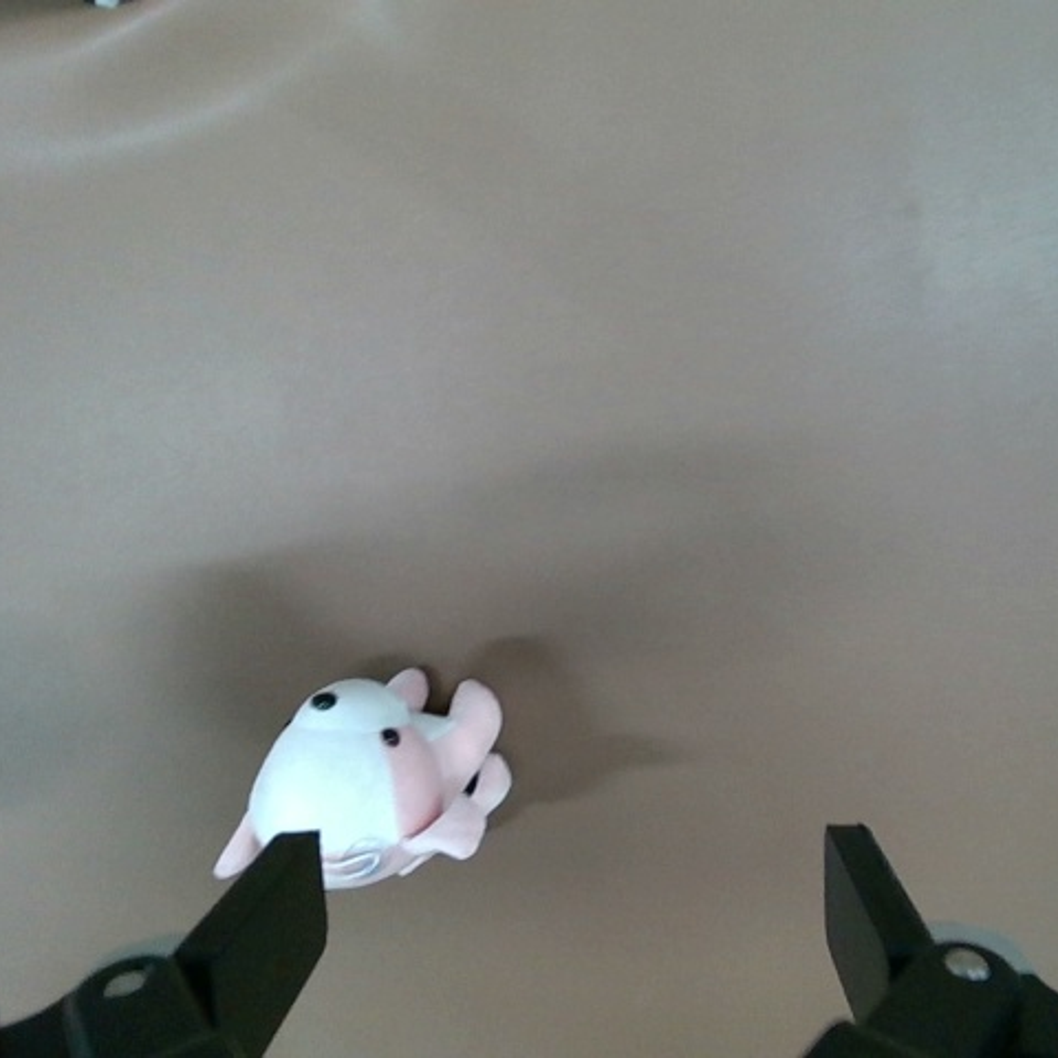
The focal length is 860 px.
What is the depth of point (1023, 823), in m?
0.54
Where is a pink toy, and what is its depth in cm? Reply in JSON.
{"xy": [397, 783], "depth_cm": 46.0}
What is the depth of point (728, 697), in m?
0.56
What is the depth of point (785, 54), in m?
0.47
